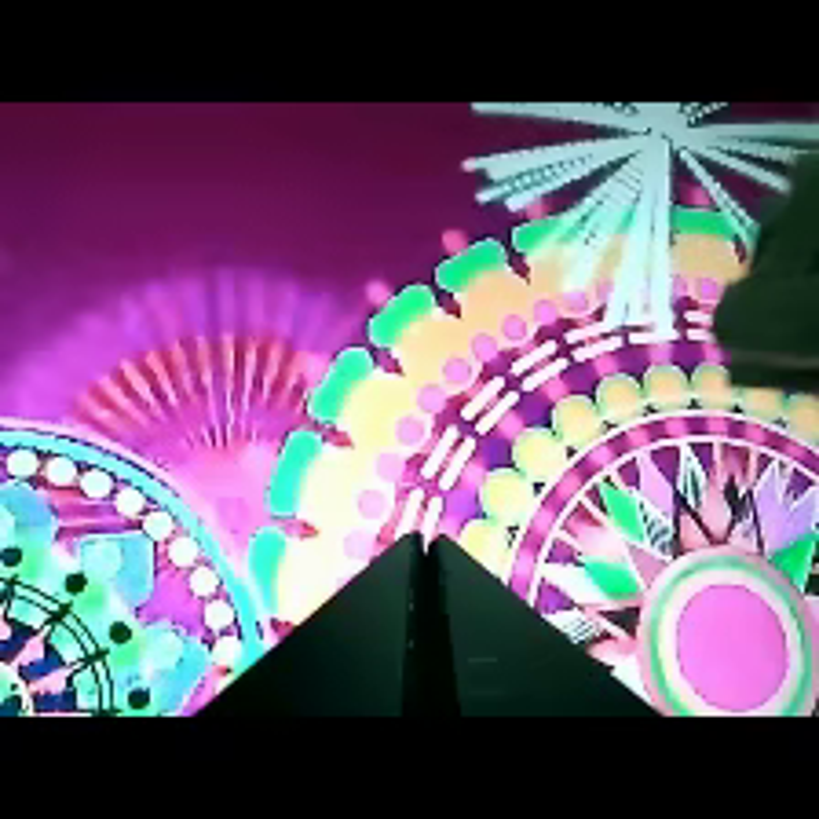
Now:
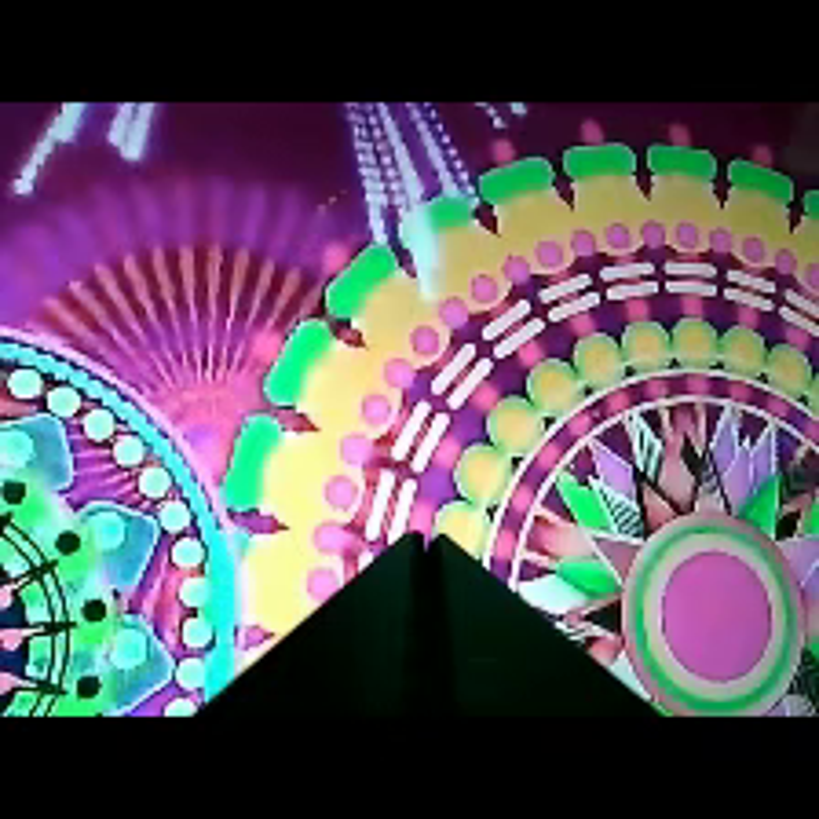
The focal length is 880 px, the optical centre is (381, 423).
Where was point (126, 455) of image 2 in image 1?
[161, 532]
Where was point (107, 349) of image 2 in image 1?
[139, 436]
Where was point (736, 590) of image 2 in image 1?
[754, 621]
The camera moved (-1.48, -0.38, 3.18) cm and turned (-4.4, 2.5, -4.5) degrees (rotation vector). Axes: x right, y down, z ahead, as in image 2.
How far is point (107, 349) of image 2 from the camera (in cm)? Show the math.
Same point in image 1: (139, 436)
Lens distortion: small
With the camera's turn undone = (139, 436) rotated by (4.4, -2.5, 4.5) degrees = (99, 347)
Parallax in x = 99 - 107 = -8 px, too small to triangulate
Depth by eye ≈ 43.9 cm
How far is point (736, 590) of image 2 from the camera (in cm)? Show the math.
Same point in image 1: (754, 621)
Lens distortion: small
With the camera's turn undone = (754, 621) rotated by (4.4, -2.5, 4.5) degrees = (691, 575)
Parallax in x = 691 - 736 = -45 px
Pixels from centre = 691 - 381 = 310 px
Depth = (focal length × move right - pixels from centre × move ahead) / parallax = (880 × (-1.48) - 310 × 3.18) / (-45) = (-1302.4 - 985.8) / (-45) = -2288.2 / (-45) = 50.8 cm
